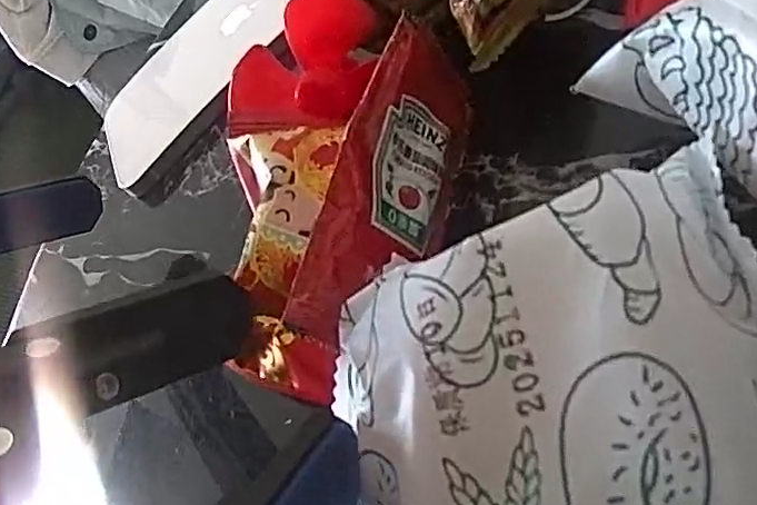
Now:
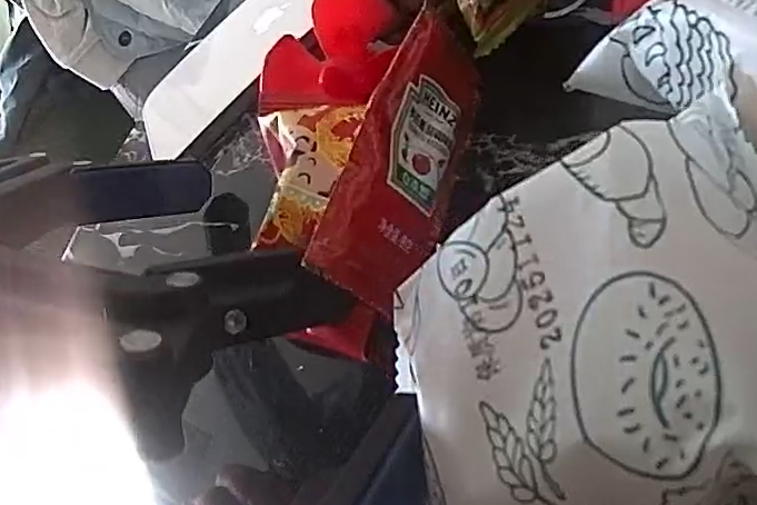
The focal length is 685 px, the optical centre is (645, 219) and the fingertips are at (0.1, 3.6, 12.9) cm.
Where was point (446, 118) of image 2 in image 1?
[434, 142]
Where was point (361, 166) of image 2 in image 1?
[341, 207]
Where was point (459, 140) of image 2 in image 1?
[451, 165]
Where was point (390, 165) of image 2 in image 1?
[373, 201]
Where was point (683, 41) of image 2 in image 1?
[704, 59]
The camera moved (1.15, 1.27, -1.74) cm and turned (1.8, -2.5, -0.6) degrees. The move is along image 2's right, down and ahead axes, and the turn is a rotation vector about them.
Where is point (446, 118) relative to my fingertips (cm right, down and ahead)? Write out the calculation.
Match in image 1: (434, 142)
Lens distortion: small
Corrected for the turn = (434, 142) rotated by (-1.8, 2.5, 0.6) degrees = (468, 163)
Disparity in y = 163 − 118 = 45 px
Pixels from centre = 163 − 219 = -56 px
Depth = (focal length × move down − pixels from centre × move ahead) / disparity = (685 × 1.27 − (-56) × (-1.74)) / 45 = (869.95 − 97.44) / 45 = 772.51 / 45 = 17.2 cm
Right of the camera ≈ -5.2 cm
Down from the camera ≈ -2.6 cm
Offset = (right, down, depth) − fingertips = (-5.2, -2.6, 17.2) − (0.1, 3.6, 12.9) = (-5.3, -6.2, 4.3) cm
Between the fingers? no
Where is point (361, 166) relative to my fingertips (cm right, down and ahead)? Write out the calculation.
Match in image 1: (341, 207)
Lens distortion: significant, but it mostly cancels in the depth
Corrected for the turn = (341, 207) rotated by (-1.8, 2.5, 0.6) degrees = (376, 226)
Disparity in y = 226 − 166 = 60 px
Pixels from centre = 226 − 219 = 7 px
Depth = (focal length × move down − pixels from centre × move ahead) / disparity = (685 × 1.27 − 7 × (-1.74)) / 60 = (869.95 − (-12.18)) / 60 = 882.13 / 60 = 14.7 cm
Right of the camera ≈ -6.5 cm
Down from the camera ≈ -1.2 cm
Offset = (right, down, depth) − fingertips = (-6.5, -1.2, 14.7) − (0.1, 3.6, 12.9) = (-6.6, -4.8, 1.8) cm
Between the fingers? no
